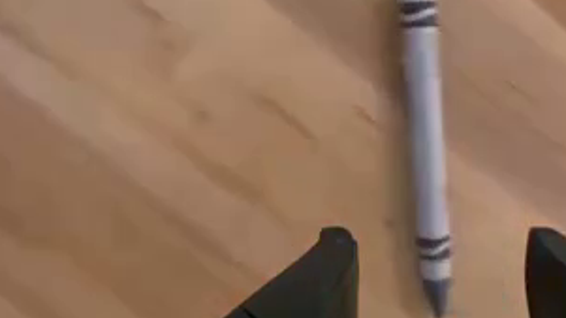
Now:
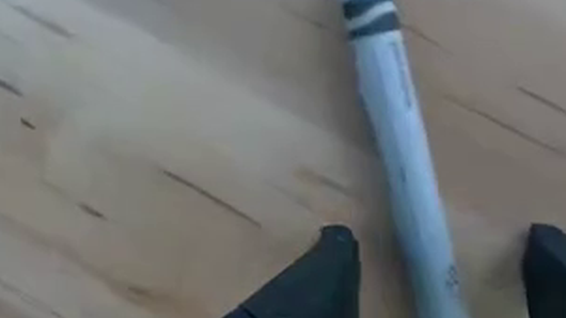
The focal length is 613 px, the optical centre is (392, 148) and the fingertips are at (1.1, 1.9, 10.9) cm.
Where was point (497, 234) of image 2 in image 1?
[473, 171]
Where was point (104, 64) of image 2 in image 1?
[228, 13]
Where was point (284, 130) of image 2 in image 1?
[344, 79]
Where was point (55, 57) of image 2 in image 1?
[194, 1]
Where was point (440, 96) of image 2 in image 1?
[453, 72]
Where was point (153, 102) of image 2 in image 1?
[258, 45]
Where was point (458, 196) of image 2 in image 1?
[452, 141]
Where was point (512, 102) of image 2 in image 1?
[495, 85]
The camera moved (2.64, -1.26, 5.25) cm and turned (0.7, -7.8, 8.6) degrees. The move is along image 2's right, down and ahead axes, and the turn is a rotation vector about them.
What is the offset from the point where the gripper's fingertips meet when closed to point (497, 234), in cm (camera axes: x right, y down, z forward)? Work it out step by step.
Match in image 1: (473, 171)
Lens distortion: small
With the camera's turn undone = (473, 171) rotated by (-0.7, 7.8, -8.6) degrees = (563, 160)
Shift in y = 160 - 234 = -74 px
Pixels from centre = 160 - 148 = 12 px
Depth = (focal length · move down - pixels from centre · move ahead) / shift = (613 · (-1.26) - 12 · 5.25) / (-74) = (-772.38 - 63) / (-74) = -835.38 / (-74) = 11.3 cm
Right of the camera = (x - centre x) · depth / focal length = (497 - 392) · 11.3 / 613 = 1.9 cm
Down from the camera = (y - centre y) · depth / focal length = (234 - 148) · 11.3 / 613 = 1.6 cm
From the fingertips = (right, down, depth) - fingertips = (1.9, 1.6, 11.3) - (1.1, 1.9, 10.9) = (0.8, -0.3, 0.4) cm
If I closed now, would that point be between the fingertips? yes
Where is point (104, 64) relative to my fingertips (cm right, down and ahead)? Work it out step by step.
Match in image 1: (228, 13)
Lens distortion: small
With the camera's turn undone = (228, 13) rotated by (-0.7, 7.8, -8.6) degrees = (298, 44)
Shift in x = 298 - 104 = 194 px
Pixels from centre = 298 - 392 = -94 px
Depth = (focal length · move right - pixels from centre · move ahead) / shift = (613 · 2.64 - (-94) · 5.25) / 194 = (1618.32 - (-493.5)) / 194 = 2111.82 / 194 = 10.9 cm
Right of the camera = (x - centre x) · depth / focal length = (104 - 392) · 10.9 / 613 = -5.1 cm
Down from the camera = (y - centre y) · depth / focal length = (64 - 148) · 10.9 / 613 = -1.5 cm
From the fingertips = (right, down, depth) - fingertips = (-5.1, -1.5, 10.9) - (1.1, 1.9, 10.9) = (-6.2, -3.4, 0.0) cm
If I closed now, would that point be between the fingertips? no
